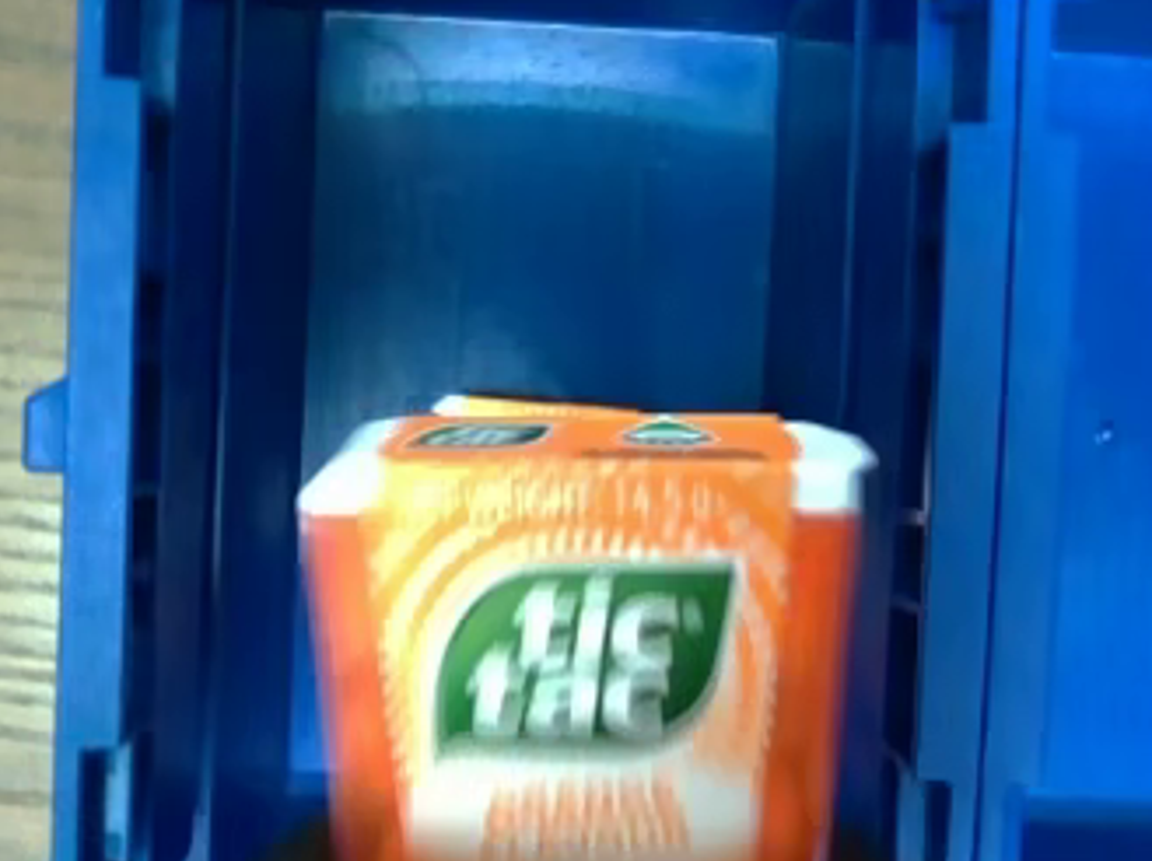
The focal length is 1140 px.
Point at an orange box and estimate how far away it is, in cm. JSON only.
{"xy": [576, 568], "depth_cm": 7.9}
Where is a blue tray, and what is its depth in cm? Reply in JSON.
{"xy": [1108, 169], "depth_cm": 20.2}
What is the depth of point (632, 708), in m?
0.079
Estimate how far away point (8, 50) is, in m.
0.197
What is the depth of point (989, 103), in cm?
11.8
